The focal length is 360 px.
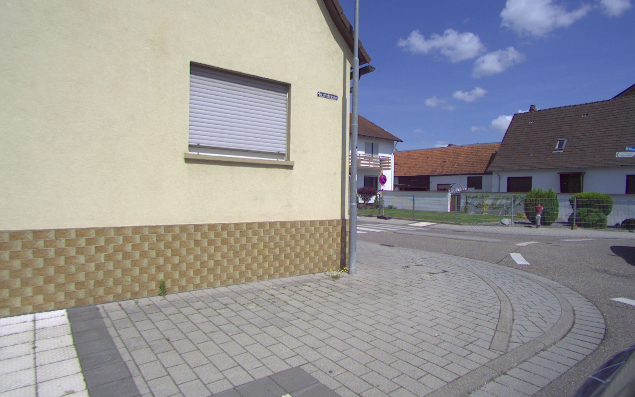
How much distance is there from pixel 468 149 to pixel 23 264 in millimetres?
36746

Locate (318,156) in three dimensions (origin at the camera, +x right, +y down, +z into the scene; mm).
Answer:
(6, -720, 6515)

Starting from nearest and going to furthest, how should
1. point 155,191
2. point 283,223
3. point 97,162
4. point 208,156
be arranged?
point 97,162, point 155,191, point 208,156, point 283,223

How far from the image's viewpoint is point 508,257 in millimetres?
8874

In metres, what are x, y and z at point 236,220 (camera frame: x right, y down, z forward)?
(-1.26, 0.33, 5.61)

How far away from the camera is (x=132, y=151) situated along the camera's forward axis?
4694 millimetres

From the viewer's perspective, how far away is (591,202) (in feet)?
59.3

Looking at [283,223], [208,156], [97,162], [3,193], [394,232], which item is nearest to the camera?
[3,193]

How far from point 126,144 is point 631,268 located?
377 inches

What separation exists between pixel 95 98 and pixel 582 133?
3025 centimetres

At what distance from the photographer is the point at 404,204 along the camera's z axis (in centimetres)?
3040

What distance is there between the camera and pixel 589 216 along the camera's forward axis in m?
17.2

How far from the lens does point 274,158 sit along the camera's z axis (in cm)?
615

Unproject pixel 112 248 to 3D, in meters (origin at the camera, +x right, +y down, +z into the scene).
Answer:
(-2.60, 0.61, 4.54)

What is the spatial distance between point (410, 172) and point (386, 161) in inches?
325

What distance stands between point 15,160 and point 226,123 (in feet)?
8.59

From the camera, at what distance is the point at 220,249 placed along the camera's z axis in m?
5.39

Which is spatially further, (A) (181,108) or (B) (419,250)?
(B) (419,250)

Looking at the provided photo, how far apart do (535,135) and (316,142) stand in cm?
2789

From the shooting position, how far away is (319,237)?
648cm

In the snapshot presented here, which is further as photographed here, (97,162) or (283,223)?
(283,223)

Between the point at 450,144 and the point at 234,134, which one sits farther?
the point at 450,144

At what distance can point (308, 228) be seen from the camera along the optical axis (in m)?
6.34
